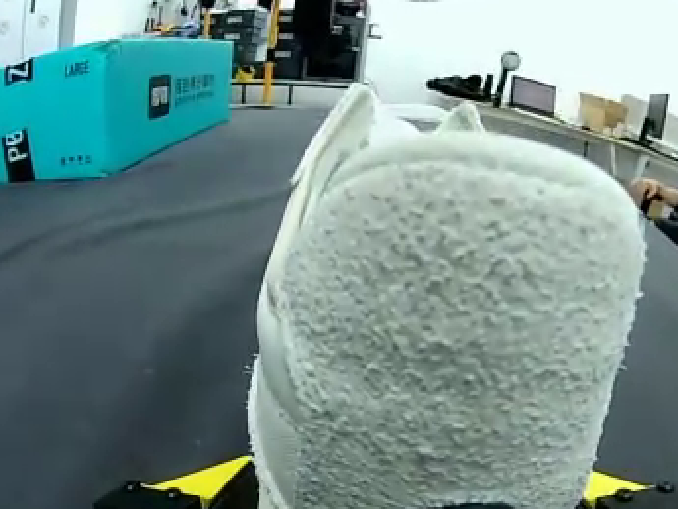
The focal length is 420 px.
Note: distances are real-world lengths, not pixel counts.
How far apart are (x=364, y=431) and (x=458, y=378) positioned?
17 millimetres

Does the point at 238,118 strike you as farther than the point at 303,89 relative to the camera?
No

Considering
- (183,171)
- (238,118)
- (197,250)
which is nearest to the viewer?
(197,250)

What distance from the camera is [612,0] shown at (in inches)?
92.43

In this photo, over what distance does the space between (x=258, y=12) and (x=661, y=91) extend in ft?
10.624

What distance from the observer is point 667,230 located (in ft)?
3.155

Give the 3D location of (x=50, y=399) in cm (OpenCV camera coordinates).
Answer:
(-12.9, 5.6, 14.1)

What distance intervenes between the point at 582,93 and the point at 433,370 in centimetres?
335.1

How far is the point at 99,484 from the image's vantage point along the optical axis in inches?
4.39

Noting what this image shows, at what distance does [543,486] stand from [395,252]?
0.160 feet

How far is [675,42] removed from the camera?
2.348 m

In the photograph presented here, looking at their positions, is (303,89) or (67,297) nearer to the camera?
(67,297)

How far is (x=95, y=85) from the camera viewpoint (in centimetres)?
36.7

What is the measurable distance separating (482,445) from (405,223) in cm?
3.6

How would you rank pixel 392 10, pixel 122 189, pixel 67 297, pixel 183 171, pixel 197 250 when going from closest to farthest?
1. pixel 67 297
2. pixel 197 250
3. pixel 122 189
4. pixel 183 171
5. pixel 392 10

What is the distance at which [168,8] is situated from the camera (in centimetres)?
291.1

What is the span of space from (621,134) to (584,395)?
3.371 m

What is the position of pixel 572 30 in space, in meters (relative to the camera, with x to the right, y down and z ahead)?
(1.704, -1.828, 2.518)

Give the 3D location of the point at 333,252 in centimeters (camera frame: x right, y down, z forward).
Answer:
(-0.1, 0.0, 6.0)

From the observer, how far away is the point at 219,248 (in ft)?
0.887

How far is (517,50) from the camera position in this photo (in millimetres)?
2657

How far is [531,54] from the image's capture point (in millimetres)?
2651

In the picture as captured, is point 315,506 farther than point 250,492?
No
